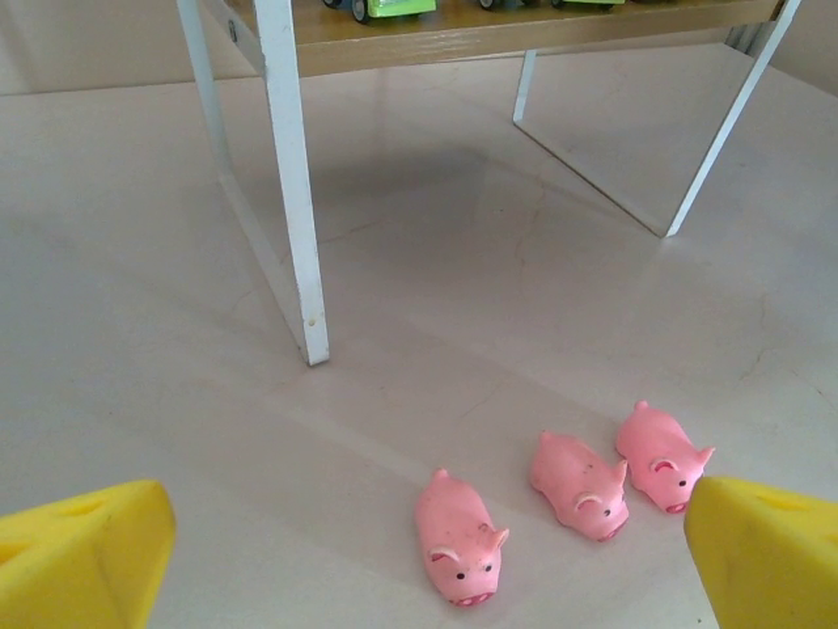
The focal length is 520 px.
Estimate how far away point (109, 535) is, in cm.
7.7
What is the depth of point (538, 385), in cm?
28.3
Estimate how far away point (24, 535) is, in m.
0.072
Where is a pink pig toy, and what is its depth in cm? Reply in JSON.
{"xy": [461, 540], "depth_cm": 19.5}
